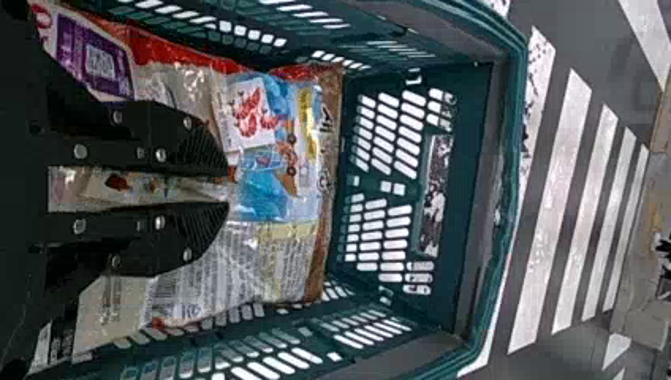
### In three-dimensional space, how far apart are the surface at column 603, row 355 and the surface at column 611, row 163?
Approx. 3.037 m.

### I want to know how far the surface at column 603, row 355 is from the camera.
Approx. 4.810 m.

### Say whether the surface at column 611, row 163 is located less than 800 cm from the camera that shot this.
Yes.

